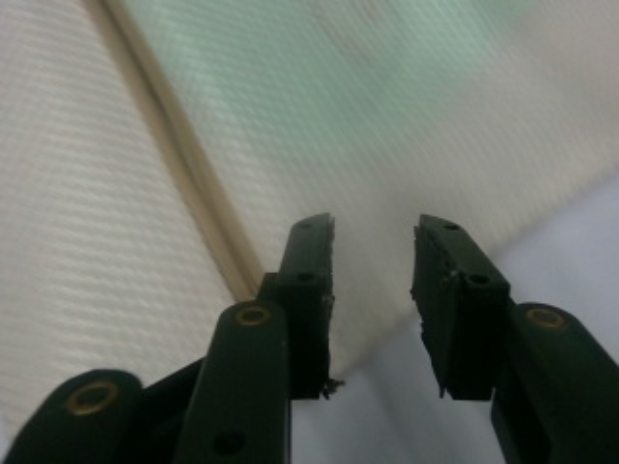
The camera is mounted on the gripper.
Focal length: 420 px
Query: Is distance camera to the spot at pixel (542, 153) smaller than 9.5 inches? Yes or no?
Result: yes
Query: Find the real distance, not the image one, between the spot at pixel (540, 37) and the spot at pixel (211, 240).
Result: 6.3 inches
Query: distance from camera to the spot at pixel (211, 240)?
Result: 5.8 inches
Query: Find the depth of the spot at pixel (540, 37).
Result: 6.8 inches
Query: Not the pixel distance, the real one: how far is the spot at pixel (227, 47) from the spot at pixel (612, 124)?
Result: 6.2 inches
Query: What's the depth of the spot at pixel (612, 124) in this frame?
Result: 6.4 inches
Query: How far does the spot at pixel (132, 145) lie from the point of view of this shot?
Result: 6.2 inches
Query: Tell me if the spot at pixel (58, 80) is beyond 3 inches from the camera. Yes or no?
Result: yes
